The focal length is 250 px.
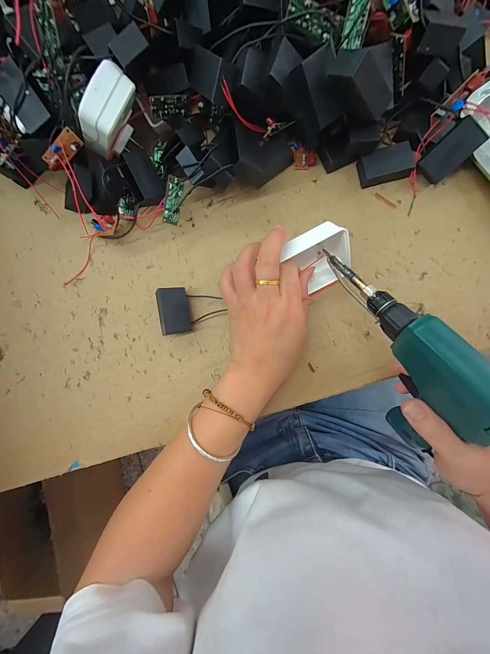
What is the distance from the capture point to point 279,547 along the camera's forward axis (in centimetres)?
16.6

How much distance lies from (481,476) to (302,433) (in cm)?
20.0

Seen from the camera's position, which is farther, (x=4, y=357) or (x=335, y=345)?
(x=4, y=357)

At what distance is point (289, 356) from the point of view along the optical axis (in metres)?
0.22

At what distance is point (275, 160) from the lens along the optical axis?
10.50 inches

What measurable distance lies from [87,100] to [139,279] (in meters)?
0.16

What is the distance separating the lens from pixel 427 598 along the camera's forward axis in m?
0.14

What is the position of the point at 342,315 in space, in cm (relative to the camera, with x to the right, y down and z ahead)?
(10.3, -1.2, 26.6)

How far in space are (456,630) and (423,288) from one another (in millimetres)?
248

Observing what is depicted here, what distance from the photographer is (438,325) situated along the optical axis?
0.17 metres

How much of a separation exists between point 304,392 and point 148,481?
6.65 inches

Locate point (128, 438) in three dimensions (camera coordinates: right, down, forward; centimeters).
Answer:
(-13.0, 12.4, 28.0)

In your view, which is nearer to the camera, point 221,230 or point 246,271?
point 246,271

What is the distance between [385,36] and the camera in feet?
0.70

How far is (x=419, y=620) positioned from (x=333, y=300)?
0.23 meters

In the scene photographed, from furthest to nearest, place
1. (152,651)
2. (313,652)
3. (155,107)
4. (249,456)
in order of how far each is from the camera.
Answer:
(249,456), (155,107), (152,651), (313,652)

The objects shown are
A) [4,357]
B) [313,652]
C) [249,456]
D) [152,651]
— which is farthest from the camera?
[249,456]

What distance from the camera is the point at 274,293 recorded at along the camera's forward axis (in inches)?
8.08

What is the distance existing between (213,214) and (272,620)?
0.33 metres

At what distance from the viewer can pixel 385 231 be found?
0.27 meters

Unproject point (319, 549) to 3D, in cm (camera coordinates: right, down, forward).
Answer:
(4.8, 14.3, 16.2)

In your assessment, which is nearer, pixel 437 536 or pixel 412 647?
pixel 412 647

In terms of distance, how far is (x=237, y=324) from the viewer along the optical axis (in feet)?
0.75
